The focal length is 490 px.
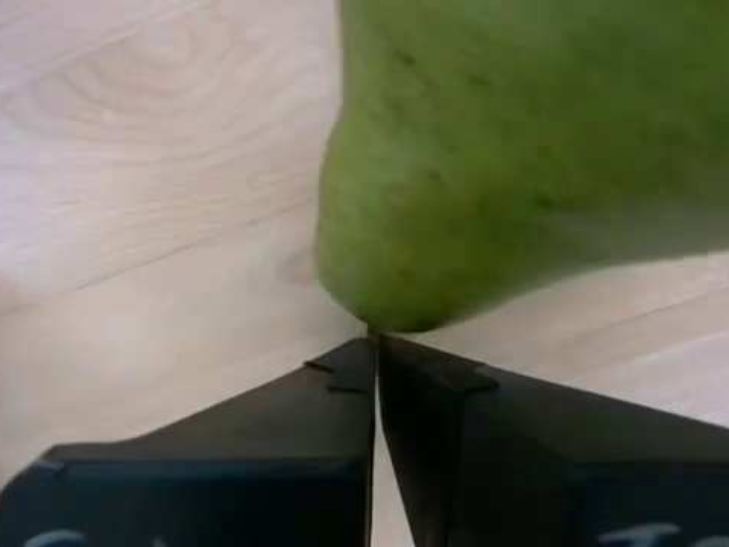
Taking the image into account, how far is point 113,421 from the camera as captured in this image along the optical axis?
13.4 cm

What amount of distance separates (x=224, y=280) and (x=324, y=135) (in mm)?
44

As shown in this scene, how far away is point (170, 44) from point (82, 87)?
0.03 meters

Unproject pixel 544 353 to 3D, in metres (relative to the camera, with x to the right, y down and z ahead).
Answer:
(0.044, 0.020, 0.124)

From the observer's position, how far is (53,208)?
0.12m

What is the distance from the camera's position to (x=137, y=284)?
0.13m

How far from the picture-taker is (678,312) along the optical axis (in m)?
0.12

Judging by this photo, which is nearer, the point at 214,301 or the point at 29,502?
the point at 29,502

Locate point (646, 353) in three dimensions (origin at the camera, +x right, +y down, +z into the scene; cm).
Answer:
(6.7, 1.9, 12.3)

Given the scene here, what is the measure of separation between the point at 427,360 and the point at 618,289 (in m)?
0.06

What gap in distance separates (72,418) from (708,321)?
0.17 metres

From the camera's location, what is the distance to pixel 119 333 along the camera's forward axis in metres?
0.13

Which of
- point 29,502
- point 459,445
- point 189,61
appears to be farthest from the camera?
point 189,61

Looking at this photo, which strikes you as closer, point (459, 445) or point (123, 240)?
point (459, 445)

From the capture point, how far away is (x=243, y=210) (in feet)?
0.40

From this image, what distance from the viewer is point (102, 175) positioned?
121 millimetres

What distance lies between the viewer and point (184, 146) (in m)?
0.12

